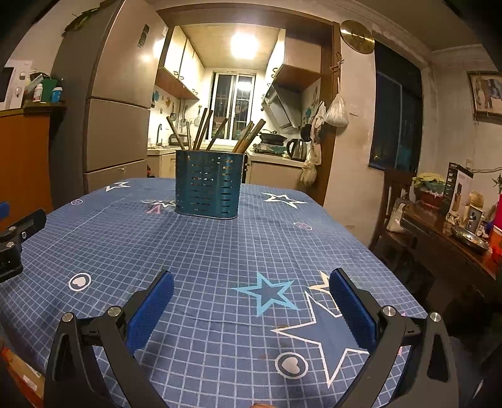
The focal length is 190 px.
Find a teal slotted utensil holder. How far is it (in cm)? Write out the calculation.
Position in the image: (209, 184)
Opposite edges: (175, 181), (240, 187)
Size in pixels = sqrt((240 - 175)^2 + (187 - 181)^2) = 65 px
Physical size ≈ 14.2 cm
Distance = focal length * physical size / size in pixels = 190 * 14.2 / 65 = 41.5 cm
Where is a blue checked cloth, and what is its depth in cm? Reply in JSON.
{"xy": [220, 251], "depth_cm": 28.8}
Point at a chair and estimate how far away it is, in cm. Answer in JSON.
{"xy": [388, 194], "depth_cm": 138.2}
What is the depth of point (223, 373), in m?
0.111
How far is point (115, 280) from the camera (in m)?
0.184
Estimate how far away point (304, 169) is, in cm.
146.3
